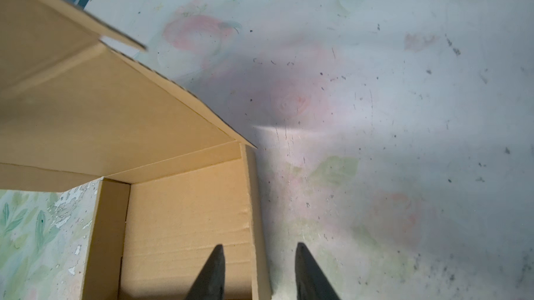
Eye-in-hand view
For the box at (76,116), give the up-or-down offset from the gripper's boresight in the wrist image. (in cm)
Up: 4.4 cm.

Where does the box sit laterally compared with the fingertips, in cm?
Left: 11.1 cm.

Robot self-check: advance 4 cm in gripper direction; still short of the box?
Yes.

